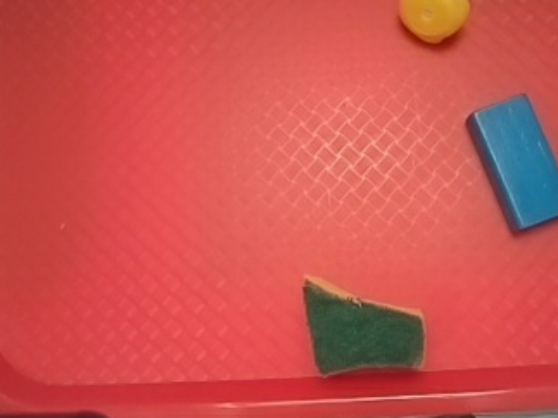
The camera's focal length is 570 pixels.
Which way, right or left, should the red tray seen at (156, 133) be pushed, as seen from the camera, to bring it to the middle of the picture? right
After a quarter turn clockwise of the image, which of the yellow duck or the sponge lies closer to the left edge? the sponge
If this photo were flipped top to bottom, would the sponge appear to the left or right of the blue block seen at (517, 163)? left
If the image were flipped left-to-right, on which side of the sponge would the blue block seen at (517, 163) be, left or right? left
